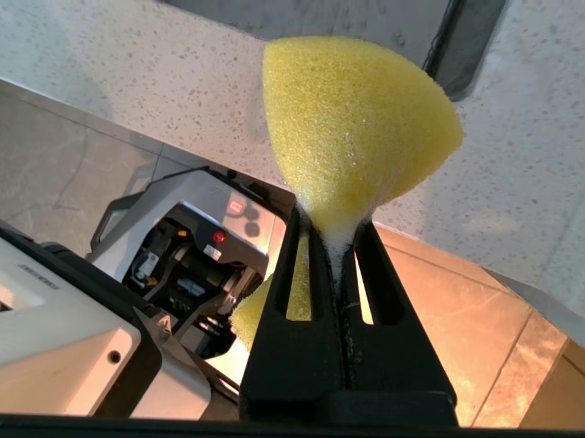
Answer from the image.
[request] Work out how far the spot at pixel <149, 44> is from the spot at pixel <8, 241>.
[a] 24.8 cm
[b] 11.8 cm
[reply] a
[request] Work out how far the spot at pixel <531, 215> is from the spot at pixel <250, 125>.
[a] 49.9 cm
[b] 14.7 cm
[c] 33.2 cm
[d] 22.1 cm
[reply] d
[request] Work out how far the spot at pixel <23, 135> is from the spot at pixel <102, 97>.
[a] 277.7 cm
[b] 1273.0 cm
[c] 129.7 cm
[d] 594.6 cm
[reply] c
[request] Where along the depth axis is the spot at pixel <250, 125>, counting from the camera?
[a] 19.2 cm
[b] 30.6 cm
[c] 7.6 cm
[d] 12.1 cm
[reply] b
[request] How much larger is the depth of the spot at pixel <8, 241> than that of the spot at pixel <245, 99>?
[a] 13.2 cm
[b] 5.2 cm
[c] 8.3 cm
[reply] c
[request] Roughly how much farther back than the spot at pixel <102, 97> is the spot at pixel <23, 135>?
[a] 52.7 cm
[b] 102.0 cm
[reply] b
[request] Distance of the spot at pixel <149, 44> from the lens?
[a] 21.4 cm
[b] 30.8 cm
[c] 14.8 cm
[reply] b
